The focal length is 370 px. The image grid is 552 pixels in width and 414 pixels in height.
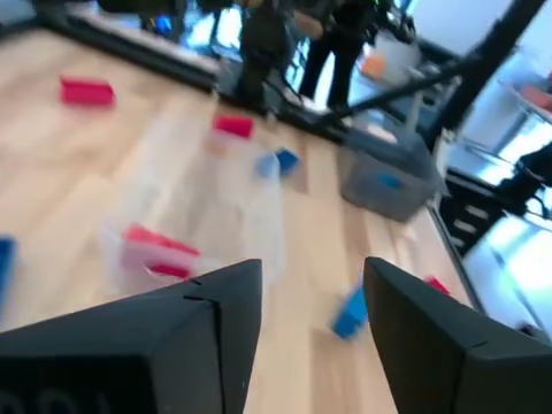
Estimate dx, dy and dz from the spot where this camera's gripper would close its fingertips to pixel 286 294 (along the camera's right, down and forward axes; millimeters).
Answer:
(0, 70, 273)

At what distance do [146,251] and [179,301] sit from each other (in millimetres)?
214

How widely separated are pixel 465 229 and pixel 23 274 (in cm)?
80.9

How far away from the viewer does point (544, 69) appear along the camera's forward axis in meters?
3.52

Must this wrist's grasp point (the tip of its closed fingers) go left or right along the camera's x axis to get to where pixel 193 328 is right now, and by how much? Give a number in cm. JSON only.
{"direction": "left", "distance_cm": 2.3}

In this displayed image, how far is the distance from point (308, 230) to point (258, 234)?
7.7 centimetres

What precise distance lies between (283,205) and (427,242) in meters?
0.24

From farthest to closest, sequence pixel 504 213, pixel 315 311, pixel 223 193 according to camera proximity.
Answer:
1. pixel 504 213
2. pixel 223 193
3. pixel 315 311

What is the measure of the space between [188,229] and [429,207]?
46.4 cm

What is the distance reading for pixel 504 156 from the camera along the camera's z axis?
12.672ft

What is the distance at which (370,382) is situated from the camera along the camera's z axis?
1.104 feet

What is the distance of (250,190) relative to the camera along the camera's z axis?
500 mm

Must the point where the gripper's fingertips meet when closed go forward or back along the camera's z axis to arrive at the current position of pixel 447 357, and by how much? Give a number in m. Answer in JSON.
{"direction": "back", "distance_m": 0.047}

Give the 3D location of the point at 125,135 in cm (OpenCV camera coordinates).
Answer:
(-19.7, -9.4, 49.0)

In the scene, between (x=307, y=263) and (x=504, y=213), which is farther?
(x=504, y=213)

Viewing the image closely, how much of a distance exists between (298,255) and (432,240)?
10.52 inches

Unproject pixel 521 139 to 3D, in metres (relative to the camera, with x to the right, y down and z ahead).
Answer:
(2.496, -0.684, 3.735)

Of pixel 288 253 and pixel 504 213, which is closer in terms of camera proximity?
pixel 288 253

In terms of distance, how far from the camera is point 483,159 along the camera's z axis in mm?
3824

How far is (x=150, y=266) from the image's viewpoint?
27.4 cm

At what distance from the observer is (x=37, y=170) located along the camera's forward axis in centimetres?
38.4

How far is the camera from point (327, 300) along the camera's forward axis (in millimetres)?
397

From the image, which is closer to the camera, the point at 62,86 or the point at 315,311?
the point at 315,311

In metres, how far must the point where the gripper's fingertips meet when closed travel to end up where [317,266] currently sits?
0.33

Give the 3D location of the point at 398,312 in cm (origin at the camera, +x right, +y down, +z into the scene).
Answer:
(2.7, 2.3, 8.1)

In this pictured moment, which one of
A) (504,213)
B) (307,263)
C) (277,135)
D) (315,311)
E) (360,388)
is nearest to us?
(360,388)

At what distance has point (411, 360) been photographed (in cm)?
7.5
